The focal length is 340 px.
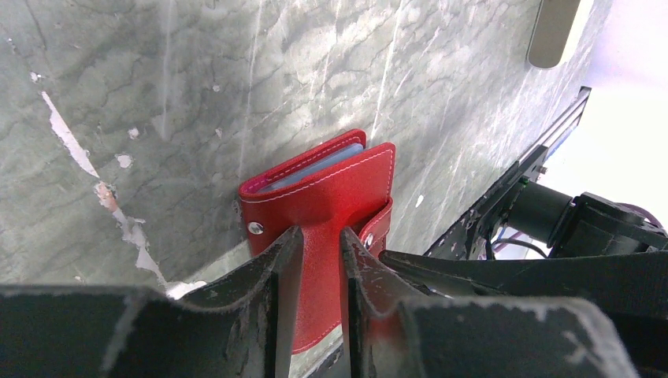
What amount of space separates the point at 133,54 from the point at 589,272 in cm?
16.2

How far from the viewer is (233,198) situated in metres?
0.134

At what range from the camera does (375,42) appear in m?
0.155

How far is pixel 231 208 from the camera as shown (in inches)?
5.35

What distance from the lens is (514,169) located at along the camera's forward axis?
0.415m

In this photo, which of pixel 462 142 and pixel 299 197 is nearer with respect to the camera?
pixel 299 197

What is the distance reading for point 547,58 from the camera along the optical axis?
281 mm

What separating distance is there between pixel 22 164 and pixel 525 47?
33.4 centimetres

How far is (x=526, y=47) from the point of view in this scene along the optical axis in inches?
11.21

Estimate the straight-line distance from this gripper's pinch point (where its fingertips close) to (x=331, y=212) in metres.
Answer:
0.011

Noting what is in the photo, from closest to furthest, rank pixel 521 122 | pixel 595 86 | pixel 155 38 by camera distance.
1. pixel 155 38
2. pixel 521 122
3. pixel 595 86

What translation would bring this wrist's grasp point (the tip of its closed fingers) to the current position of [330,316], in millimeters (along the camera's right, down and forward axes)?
(5, 52, 39)

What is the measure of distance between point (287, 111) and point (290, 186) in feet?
0.098

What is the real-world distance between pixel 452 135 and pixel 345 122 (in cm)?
12.3

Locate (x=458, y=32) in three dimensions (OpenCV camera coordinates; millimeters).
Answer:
(74, -94, 201)

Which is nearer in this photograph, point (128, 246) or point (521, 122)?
point (128, 246)

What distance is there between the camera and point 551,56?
278 millimetres

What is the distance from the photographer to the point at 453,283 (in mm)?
156

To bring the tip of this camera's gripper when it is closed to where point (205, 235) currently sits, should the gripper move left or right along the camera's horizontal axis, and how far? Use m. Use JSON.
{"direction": "left", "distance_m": 0.044}

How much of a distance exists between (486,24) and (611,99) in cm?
47.5

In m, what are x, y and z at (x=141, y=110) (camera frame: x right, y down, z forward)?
(-0.056, -0.023, 0.098)

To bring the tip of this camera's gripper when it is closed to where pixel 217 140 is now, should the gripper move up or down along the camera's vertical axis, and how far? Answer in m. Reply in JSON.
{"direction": "up", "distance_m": 0.035}

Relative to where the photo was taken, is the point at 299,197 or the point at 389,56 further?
the point at 389,56

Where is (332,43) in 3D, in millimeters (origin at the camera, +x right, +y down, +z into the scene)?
(0, -60, 138)

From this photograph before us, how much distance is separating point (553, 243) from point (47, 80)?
451mm

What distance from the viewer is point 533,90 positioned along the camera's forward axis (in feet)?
1.144

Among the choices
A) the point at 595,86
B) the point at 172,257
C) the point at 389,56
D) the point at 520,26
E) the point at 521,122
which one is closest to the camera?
the point at 172,257
